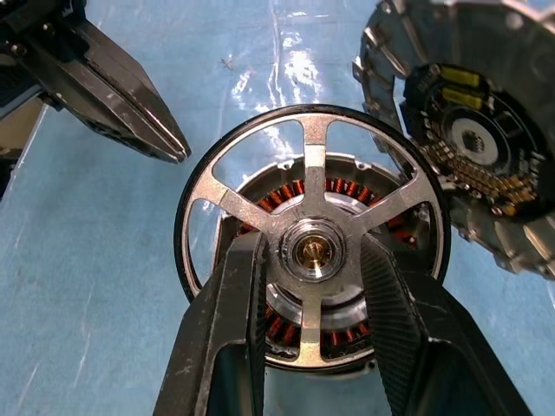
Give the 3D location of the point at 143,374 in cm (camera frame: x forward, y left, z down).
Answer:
(15.6, 6.0, 7.4)

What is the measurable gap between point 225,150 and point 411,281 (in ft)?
0.19

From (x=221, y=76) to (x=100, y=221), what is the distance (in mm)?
122

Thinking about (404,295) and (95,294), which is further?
(95,294)

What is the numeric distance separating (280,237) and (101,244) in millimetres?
133

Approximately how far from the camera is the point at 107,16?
0.27 metres

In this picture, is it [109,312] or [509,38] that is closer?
[509,38]

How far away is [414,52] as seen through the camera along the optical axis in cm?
9.2

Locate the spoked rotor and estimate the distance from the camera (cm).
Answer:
(313, 237), 9.3 cm

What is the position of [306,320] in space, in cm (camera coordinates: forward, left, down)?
(10.1, -0.9, 3.2)

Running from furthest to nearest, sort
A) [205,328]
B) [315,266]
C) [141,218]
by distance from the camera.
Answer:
[141,218]
[315,266]
[205,328]

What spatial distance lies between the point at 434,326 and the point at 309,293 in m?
0.04

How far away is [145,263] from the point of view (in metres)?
0.18

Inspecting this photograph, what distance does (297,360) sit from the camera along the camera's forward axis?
10.4 centimetres

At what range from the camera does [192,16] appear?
263 millimetres

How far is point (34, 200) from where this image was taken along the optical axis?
0.20 meters

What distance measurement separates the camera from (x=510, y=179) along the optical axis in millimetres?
96

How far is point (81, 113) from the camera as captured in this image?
0.417ft
